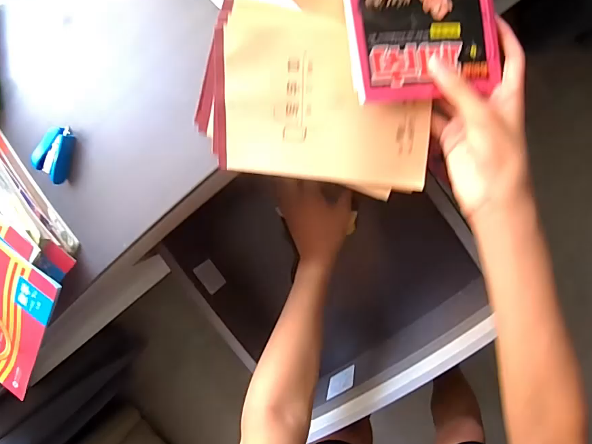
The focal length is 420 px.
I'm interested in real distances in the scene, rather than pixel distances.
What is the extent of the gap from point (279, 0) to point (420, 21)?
115 mm

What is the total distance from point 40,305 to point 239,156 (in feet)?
0.884

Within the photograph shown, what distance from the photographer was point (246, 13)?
31.5 cm

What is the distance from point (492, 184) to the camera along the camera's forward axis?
27.6cm

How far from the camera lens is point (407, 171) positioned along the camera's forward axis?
0.341 m

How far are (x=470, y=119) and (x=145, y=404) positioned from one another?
1.525 metres

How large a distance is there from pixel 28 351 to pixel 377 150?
440 mm

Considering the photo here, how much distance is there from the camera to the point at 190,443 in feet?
4.515

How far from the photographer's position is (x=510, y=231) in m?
0.278

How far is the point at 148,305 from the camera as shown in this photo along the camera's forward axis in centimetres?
141.4

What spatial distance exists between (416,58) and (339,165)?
11.2 cm

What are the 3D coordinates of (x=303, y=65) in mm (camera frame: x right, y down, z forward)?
(6, -127, 324)

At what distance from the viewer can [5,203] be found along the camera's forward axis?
1.240 feet

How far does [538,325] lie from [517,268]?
4.8 centimetres

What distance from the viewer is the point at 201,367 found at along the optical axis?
136.8 cm

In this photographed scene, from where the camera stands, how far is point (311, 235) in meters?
0.586

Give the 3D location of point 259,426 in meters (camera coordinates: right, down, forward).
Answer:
(-0.036, 0.207, 0.387)

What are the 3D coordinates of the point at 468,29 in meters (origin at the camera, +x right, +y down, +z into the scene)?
(0.139, -0.153, 0.291)
